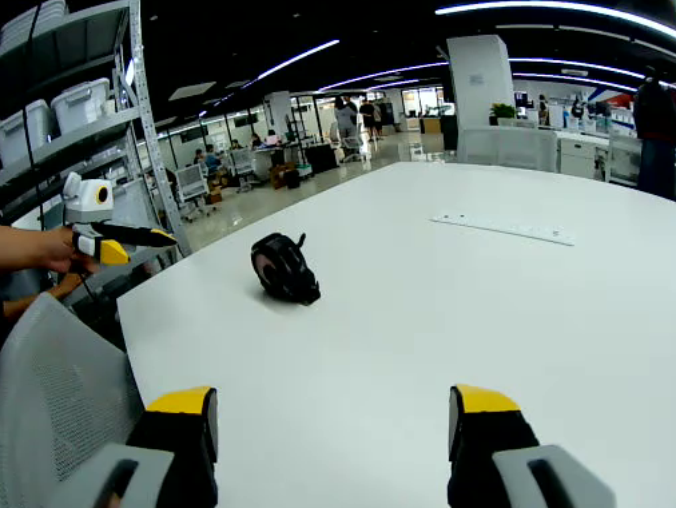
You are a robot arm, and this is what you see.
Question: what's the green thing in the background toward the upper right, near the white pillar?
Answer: it's a leafy potted plant.

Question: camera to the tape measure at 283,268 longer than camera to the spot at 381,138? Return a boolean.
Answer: False

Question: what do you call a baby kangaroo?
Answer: a joey

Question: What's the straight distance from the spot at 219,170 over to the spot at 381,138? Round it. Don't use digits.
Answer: Three hundred twenty-three centimetres

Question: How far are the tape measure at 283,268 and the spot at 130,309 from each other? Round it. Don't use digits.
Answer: Thirty-six centimetres

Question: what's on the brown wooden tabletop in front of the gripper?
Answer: the tabletop is actually white, not brown

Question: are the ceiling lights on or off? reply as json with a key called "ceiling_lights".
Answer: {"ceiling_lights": "on"}

